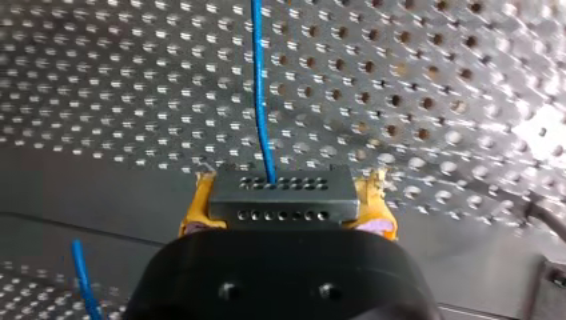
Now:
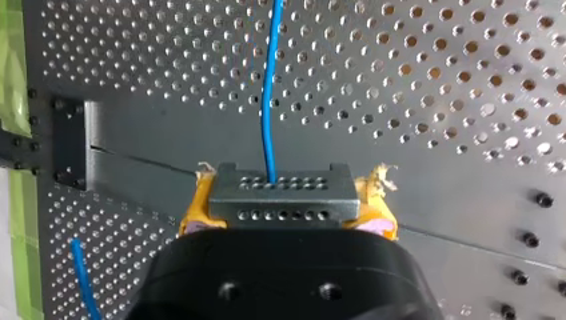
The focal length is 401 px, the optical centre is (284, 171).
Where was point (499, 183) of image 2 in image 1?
hidden
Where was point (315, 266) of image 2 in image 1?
on the gripper
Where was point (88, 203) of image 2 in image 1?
out of view
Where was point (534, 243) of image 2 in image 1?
hidden
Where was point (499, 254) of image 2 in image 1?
hidden
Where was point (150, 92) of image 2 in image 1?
out of view
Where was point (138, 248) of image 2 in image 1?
out of view
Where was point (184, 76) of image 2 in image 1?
out of view
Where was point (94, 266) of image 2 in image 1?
out of view
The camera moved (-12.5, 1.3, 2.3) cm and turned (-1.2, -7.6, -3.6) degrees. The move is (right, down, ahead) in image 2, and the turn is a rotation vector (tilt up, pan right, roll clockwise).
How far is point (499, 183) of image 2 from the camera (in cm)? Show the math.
In image 1: hidden, so can't triangulate
Depth by eye ≈ 28.4 cm
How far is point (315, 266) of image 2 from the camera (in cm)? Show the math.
In image 1: it moves with the camera, so can't triangulate
Depth by eye ≈ 8.0 cm
